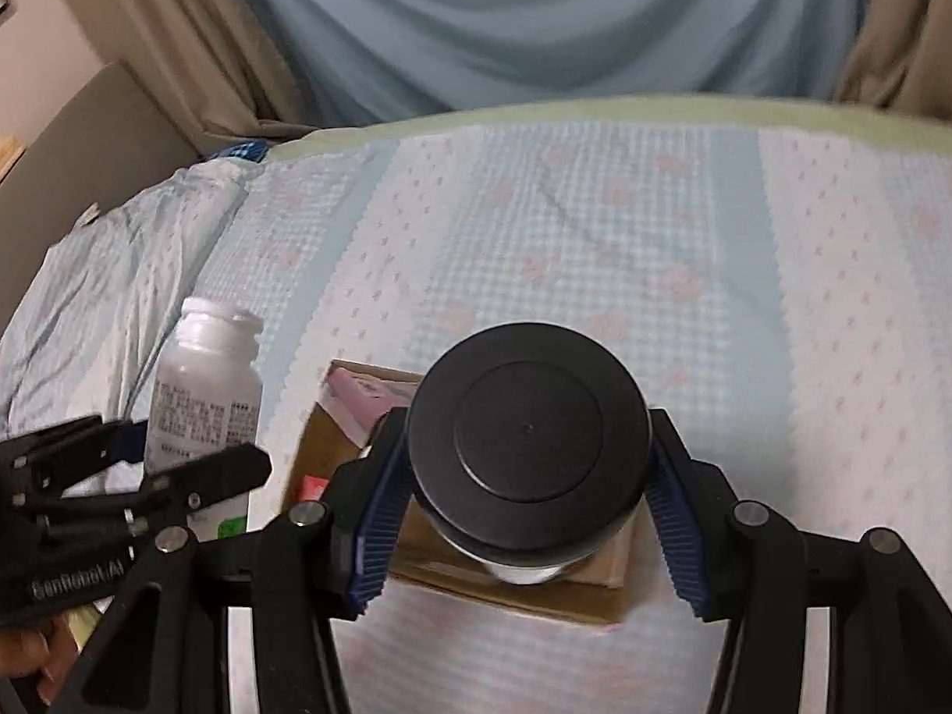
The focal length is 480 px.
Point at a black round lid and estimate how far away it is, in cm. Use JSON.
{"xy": [525, 425], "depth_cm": 9.0}
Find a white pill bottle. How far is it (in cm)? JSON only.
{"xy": [196, 407], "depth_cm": 15.4}
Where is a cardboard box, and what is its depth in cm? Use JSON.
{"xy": [577, 605], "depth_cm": 27.6}
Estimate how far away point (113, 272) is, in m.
0.713
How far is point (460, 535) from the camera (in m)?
0.083
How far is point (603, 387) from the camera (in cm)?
9.3
